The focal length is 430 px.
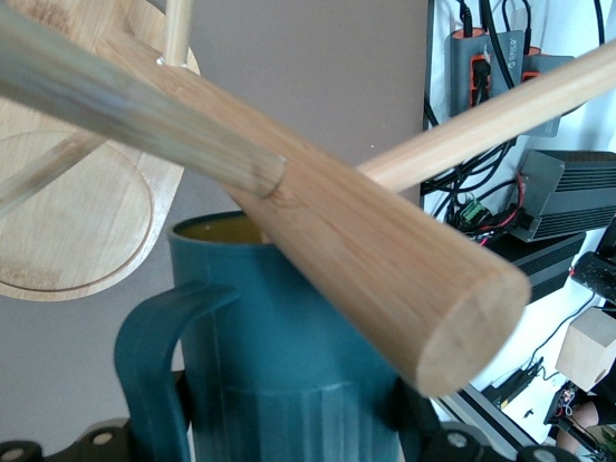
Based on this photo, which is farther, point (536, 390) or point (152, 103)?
point (536, 390)

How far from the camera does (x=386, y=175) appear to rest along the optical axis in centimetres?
9.7

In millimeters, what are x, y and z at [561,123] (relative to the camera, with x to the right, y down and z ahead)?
(361, -153, 605)

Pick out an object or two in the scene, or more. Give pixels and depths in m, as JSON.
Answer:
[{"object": "handle", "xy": [155, 361], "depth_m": 0.093}]

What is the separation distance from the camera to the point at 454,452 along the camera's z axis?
0.335 ft

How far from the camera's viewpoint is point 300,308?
0.108 meters

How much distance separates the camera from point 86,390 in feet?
1.265

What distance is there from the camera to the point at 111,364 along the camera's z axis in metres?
0.387

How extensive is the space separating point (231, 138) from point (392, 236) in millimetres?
37

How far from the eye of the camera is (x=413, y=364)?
0.062 metres

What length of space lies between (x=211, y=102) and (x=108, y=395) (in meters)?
0.365

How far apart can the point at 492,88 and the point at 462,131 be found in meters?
0.385

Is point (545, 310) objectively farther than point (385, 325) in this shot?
Yes

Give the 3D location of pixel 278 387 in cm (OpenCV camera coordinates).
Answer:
(-0.8, 4.0, 11.0)

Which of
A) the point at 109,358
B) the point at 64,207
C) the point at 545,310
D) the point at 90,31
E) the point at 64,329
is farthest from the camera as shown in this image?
the point at 545,310

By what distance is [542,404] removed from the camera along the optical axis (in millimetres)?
1278

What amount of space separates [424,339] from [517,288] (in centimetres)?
1.7

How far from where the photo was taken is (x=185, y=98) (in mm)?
146
